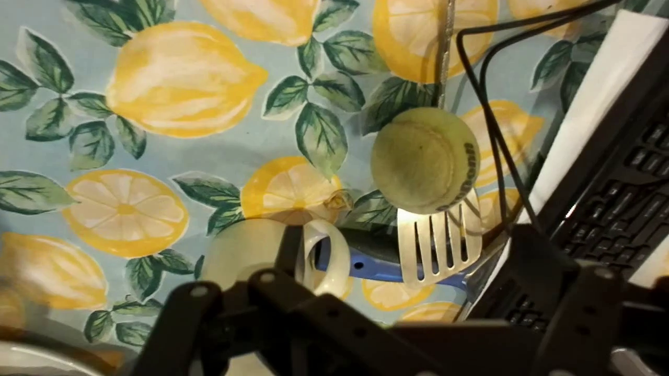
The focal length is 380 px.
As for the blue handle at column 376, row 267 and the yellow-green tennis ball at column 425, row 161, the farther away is the blue handle.
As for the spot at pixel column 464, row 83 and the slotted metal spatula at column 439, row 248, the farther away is the slotted metal spatula at column 439, row 248.
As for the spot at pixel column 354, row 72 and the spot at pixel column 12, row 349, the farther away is the spot at pixel column 12, row 349.
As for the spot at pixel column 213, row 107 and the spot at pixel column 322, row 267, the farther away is the spot at pixel column 322, row 267.
